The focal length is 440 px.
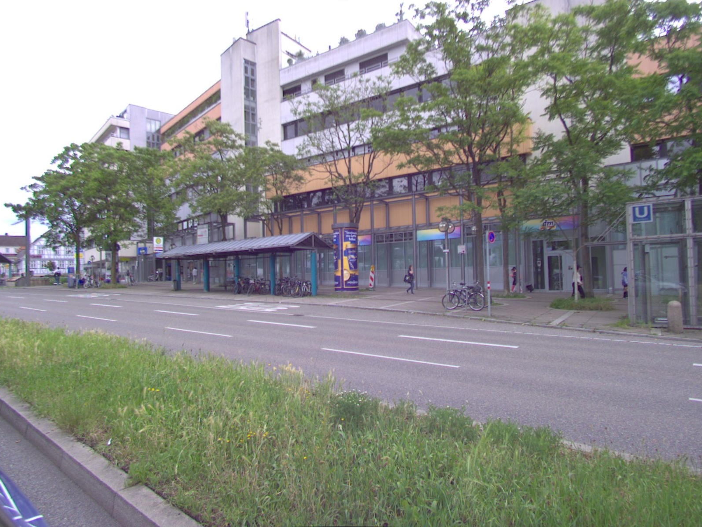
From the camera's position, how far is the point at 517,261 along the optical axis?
1017 inches

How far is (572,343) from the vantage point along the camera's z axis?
407 inches

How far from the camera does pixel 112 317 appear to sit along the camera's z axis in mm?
16098

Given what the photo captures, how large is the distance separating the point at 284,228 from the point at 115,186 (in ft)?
60.6

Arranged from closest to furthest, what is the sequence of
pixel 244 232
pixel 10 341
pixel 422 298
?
pixel 10 341 → pixel 422 298 → pixel 244 232

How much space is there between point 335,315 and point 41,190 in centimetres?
3568

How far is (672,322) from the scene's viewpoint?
13.9 m

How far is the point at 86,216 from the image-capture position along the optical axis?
132 feet

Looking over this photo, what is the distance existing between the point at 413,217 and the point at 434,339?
19.6 metres

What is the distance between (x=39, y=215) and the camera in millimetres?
41359

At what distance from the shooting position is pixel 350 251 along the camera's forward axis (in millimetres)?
25178

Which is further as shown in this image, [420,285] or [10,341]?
[420,285]

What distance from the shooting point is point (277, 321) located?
15.4 meters

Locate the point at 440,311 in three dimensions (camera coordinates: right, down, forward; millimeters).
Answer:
(3632, 1883, 17794)

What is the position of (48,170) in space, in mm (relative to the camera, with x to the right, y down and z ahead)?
(-28667, -8537, 41092)

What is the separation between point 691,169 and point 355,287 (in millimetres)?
16122

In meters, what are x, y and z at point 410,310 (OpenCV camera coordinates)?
(2.48, 1.91, 18.25)

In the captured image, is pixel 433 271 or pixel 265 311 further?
pixel 433 271

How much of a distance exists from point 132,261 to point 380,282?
42.2 metres

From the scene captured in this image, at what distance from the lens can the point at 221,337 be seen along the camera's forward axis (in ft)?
35.5

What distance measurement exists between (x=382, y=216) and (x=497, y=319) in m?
20.1

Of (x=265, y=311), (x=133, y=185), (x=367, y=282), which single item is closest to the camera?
(x=265, y=311)

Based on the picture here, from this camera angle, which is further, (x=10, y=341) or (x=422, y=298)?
(x=422, y=298)
